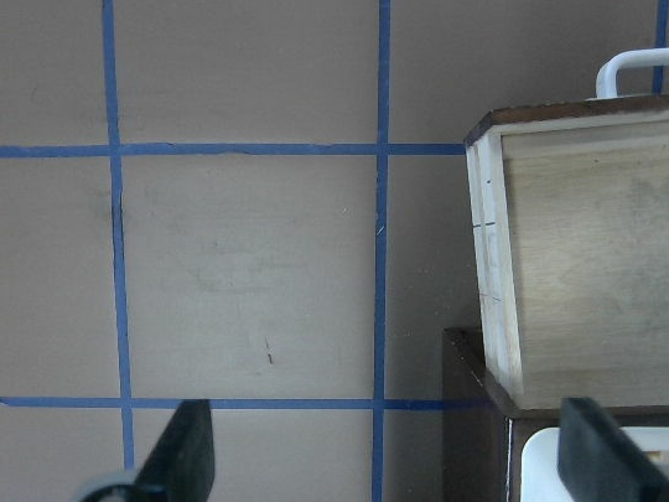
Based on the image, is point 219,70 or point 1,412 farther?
point 1,412

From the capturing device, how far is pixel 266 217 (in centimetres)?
52.7

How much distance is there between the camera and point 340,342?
1.761ft

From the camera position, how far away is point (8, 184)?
53.0 centimetres

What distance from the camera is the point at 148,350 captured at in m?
0.543

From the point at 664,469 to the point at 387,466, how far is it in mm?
300

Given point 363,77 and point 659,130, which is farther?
point 363,77

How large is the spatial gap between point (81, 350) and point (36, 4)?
310mm

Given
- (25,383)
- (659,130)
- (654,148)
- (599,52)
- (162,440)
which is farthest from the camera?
(25,383)

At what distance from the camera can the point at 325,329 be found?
0.536 m

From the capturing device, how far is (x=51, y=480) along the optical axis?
1.831 feet

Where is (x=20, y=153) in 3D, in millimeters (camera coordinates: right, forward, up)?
(-282, 527, 88)

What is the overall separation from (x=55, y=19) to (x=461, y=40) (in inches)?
13.98

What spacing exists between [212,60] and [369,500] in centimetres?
43.2

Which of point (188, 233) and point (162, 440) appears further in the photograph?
point (188, 233)

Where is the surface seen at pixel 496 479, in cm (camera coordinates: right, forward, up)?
(9.7, 34.4, -13.7)

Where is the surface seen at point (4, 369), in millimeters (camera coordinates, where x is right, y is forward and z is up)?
(-312, 548, -112)

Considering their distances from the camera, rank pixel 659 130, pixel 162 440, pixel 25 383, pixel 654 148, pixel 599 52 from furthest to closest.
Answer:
1. pixel 25 383
2. pixel 599 52
3. pixel 654 148
4. pixel 659 130
5. pixel 162 440

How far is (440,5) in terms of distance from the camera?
0.504 metres

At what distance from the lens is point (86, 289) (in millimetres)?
538

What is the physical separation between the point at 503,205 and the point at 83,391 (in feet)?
1.388

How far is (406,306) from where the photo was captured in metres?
0.531

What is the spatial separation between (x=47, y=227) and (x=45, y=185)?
0.038m
